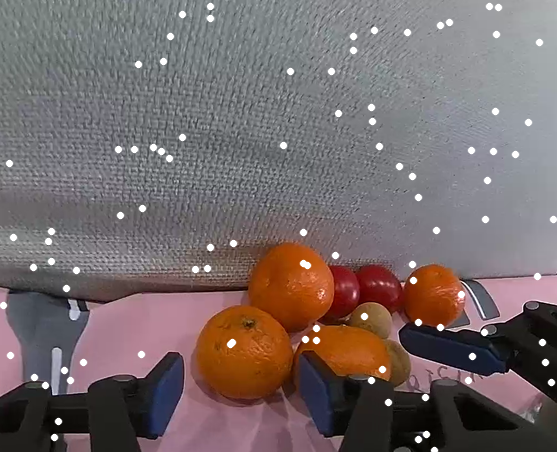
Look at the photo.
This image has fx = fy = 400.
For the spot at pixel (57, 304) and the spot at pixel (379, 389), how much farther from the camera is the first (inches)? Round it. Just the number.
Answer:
3
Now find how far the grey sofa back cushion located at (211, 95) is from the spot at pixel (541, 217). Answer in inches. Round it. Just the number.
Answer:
12
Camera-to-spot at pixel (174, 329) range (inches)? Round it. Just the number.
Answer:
7
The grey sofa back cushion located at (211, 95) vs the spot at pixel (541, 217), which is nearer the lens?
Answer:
grey sofa back cushion located at (211, 95)
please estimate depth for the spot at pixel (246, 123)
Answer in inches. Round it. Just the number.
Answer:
7
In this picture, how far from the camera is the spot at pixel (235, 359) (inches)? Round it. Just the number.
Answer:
6
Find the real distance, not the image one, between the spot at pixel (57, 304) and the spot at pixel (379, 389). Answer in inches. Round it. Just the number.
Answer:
6
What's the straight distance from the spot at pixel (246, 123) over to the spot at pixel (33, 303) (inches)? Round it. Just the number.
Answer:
5
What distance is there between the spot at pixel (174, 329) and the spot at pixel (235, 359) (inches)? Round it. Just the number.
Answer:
2
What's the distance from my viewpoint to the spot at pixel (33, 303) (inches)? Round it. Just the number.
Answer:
6
